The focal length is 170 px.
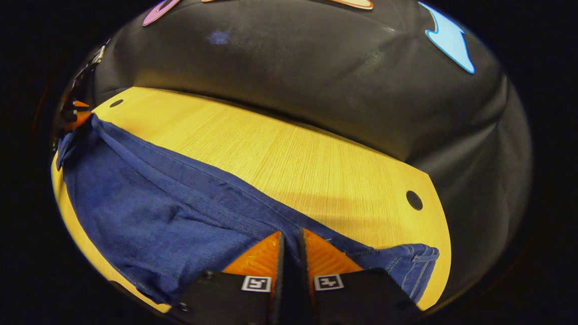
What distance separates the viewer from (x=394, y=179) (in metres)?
0.274

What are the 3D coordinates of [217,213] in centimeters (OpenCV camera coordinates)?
(-7.2, 5.8, 14.4)

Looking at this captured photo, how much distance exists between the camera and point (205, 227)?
13.0 cm

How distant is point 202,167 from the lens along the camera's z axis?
0.174 metres

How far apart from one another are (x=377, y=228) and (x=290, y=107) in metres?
0.287

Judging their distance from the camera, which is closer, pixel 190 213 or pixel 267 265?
pixel 267 265

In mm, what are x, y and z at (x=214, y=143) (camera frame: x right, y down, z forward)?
(-115, -33, 228)

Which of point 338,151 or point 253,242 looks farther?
point 338,151

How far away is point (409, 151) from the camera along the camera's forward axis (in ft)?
1.065

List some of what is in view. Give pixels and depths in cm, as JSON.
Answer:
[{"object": "wooden table", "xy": [292, 155], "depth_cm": 25.0}, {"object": "booth wall", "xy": [297, 69], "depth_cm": 24.3}]

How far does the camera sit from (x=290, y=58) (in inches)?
9.00

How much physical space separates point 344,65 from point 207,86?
0.287 meters

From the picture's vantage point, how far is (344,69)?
0.743 feet

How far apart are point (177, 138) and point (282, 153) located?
0.179 meters

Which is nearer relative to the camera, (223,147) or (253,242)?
(253,242)

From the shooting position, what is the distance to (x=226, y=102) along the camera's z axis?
32.8 cm

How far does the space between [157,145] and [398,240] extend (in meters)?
0.410

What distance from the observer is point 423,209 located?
0.762ft
